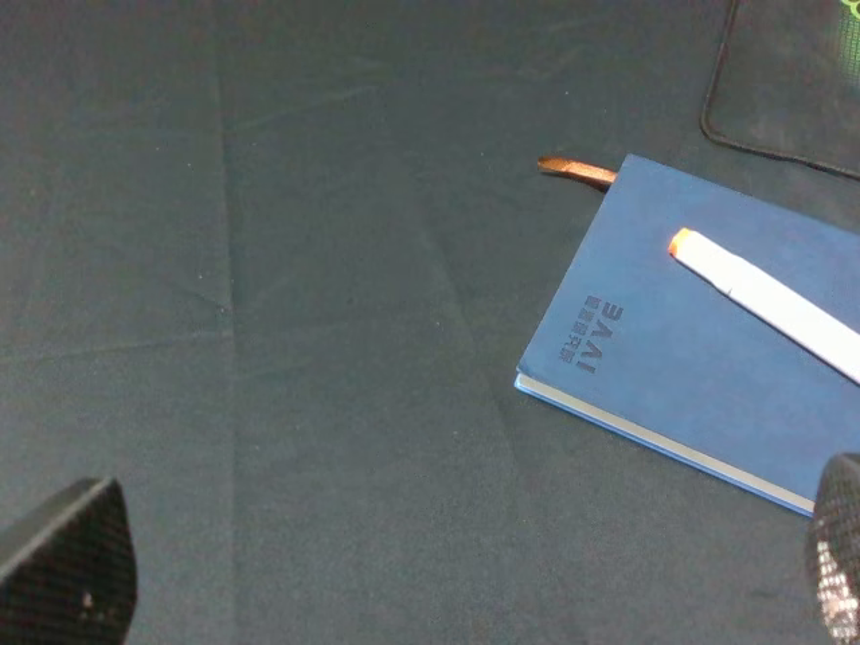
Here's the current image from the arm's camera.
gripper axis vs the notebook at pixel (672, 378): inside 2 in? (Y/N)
N
